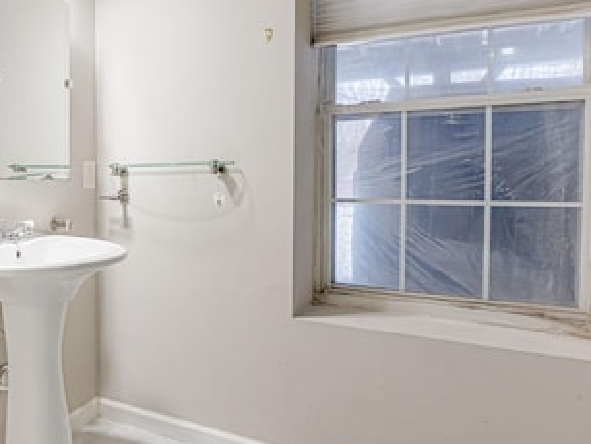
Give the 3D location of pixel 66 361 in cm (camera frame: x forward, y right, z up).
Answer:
(185, -97, -60)

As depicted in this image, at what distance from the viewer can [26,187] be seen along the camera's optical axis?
1604 millimetres

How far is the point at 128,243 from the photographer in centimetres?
197

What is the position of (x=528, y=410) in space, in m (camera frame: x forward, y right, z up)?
(1.67, 0.63, -0.55)

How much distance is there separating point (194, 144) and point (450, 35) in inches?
38.7

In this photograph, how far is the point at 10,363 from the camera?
1.35 metres

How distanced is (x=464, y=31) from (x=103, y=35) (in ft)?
4.60

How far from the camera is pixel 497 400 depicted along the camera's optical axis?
66.3 inches

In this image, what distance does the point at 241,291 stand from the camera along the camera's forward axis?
73.2 inches

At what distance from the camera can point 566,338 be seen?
1.78 metres

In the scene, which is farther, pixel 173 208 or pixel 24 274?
pixel 173 208

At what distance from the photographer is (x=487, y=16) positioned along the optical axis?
174 cm

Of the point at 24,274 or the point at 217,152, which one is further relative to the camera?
the point at 217,152

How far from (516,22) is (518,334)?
991 mm

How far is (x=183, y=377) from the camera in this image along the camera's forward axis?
6.35 feet

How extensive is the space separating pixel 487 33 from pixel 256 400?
1543mm

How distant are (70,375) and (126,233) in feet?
2.14

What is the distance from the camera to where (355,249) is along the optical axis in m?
2.01

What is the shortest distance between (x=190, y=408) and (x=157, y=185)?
930mm

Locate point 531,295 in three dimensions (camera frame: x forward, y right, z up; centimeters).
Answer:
(188, 74, -24)

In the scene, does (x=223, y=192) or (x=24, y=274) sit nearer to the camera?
(x=24, y=274)
